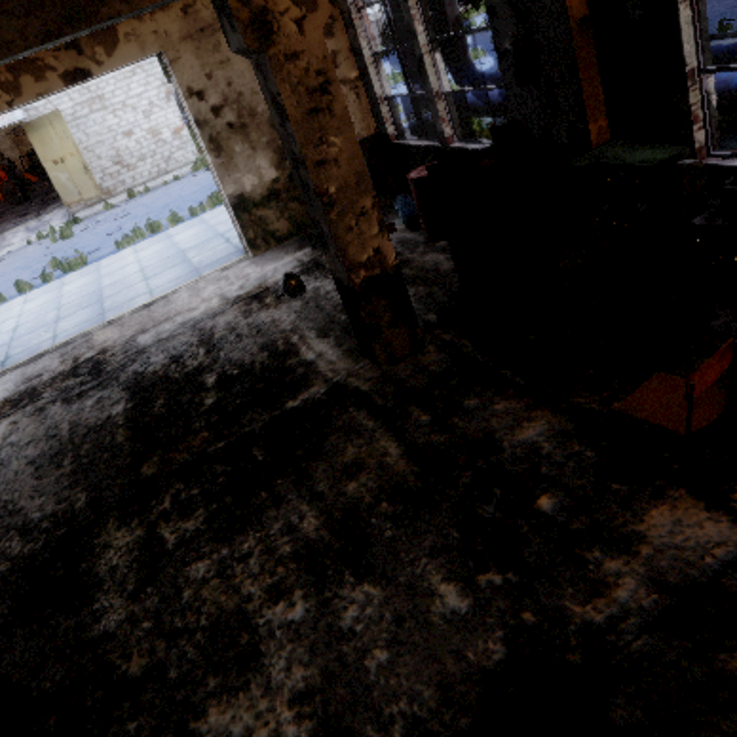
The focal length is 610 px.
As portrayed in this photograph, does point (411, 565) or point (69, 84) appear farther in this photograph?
point (69, 84)

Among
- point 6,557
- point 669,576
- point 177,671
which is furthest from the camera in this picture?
point 6,557

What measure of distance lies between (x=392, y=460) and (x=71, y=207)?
1023 inches

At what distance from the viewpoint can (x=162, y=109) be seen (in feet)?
84.6

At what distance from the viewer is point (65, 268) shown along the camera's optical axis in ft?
51.4

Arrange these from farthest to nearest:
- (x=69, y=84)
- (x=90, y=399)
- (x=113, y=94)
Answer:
(x=113, y=94) → (x=69, y=84) → (x=90, y=399)

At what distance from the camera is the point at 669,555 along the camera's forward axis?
3859 millimetres

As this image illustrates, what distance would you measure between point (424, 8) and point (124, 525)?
7872mm

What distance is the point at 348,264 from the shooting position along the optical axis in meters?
5.79

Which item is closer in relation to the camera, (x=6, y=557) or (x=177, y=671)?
(x=177, y=671)

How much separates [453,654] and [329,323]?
4.69 meters

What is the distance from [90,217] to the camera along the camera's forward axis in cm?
2301

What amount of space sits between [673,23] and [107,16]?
4.78 meters

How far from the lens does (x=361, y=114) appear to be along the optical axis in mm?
11021

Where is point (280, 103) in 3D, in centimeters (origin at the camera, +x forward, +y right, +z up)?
(504, -79, 234)

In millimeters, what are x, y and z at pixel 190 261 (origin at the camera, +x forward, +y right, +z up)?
(12724, -3922, 2367)

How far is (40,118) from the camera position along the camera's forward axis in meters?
23.0

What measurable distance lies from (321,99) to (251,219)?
6073 mm

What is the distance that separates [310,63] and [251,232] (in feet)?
20.6

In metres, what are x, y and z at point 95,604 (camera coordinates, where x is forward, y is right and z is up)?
(4.88, -2.18, -1.83)

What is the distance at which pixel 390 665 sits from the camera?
3.79 m

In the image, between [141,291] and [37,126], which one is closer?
[141,291]

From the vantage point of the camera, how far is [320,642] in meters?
4.04
